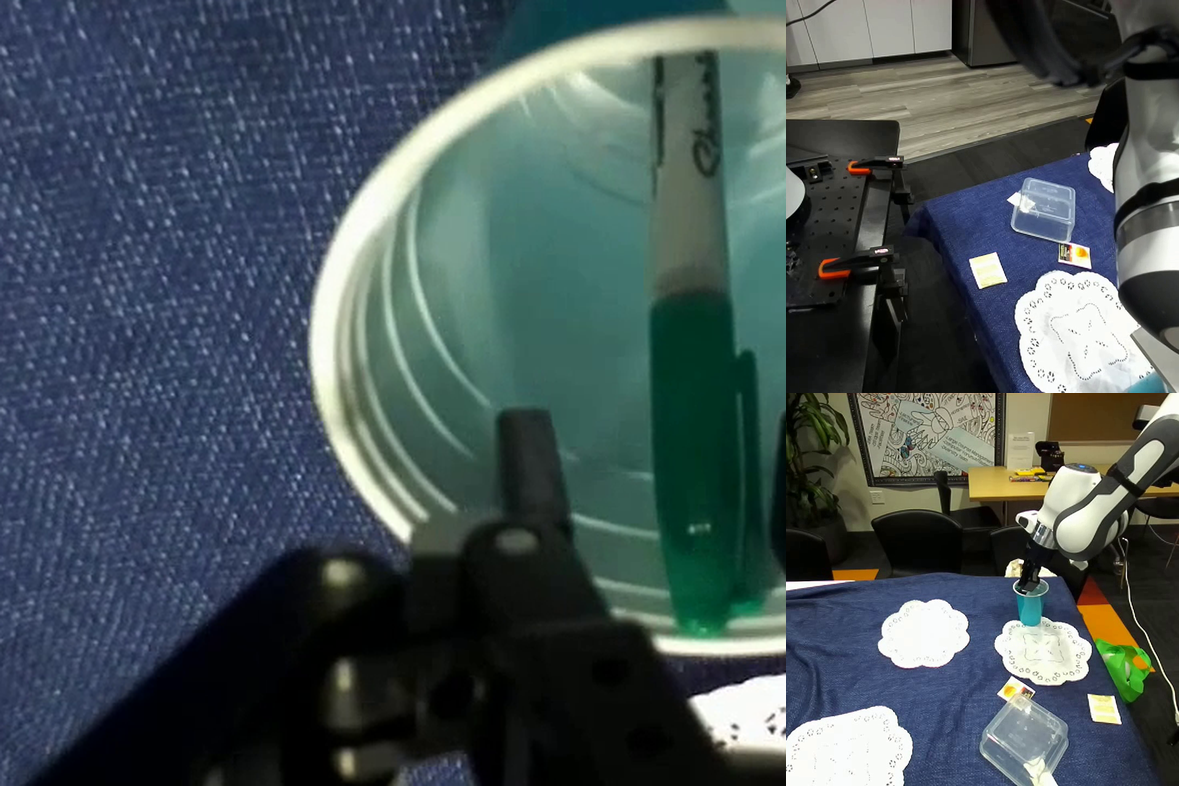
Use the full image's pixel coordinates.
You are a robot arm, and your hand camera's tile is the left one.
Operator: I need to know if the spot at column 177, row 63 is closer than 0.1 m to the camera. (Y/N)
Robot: N
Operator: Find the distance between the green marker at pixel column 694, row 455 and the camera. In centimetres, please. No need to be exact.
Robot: The camera is 17 cm from the green marker at pixel column 694, row 455.
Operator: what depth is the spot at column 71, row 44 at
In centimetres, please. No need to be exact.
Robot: About 26 cm from the camera.
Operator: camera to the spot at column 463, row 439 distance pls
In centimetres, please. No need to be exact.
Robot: Roughly 19 cm from the viewpoint.
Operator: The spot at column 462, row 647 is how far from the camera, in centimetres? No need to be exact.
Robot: Approximately 12 cm.
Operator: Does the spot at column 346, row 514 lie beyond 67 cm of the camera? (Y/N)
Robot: N
